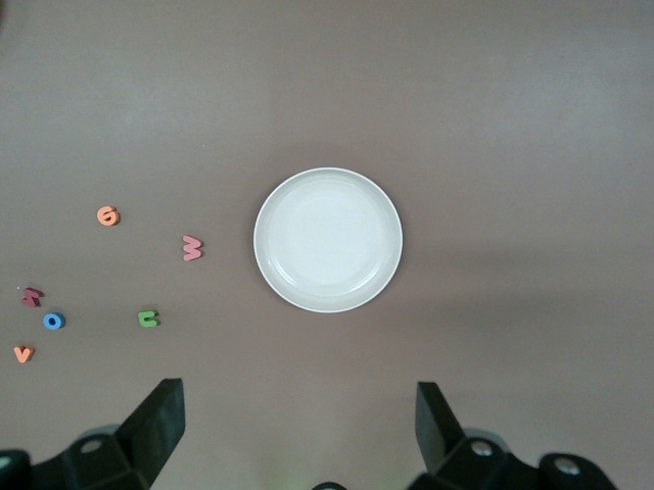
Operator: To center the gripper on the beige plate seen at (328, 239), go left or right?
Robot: right
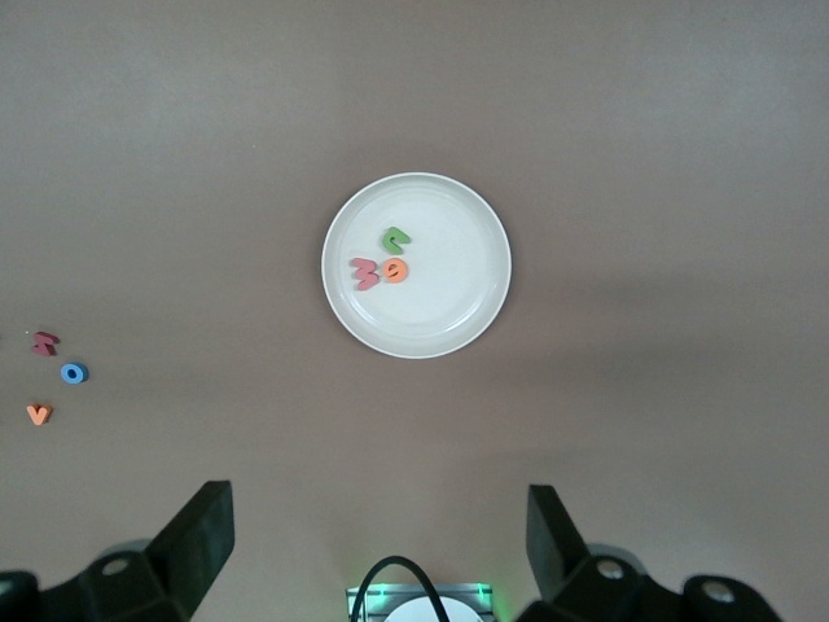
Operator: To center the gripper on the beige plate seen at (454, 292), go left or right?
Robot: right
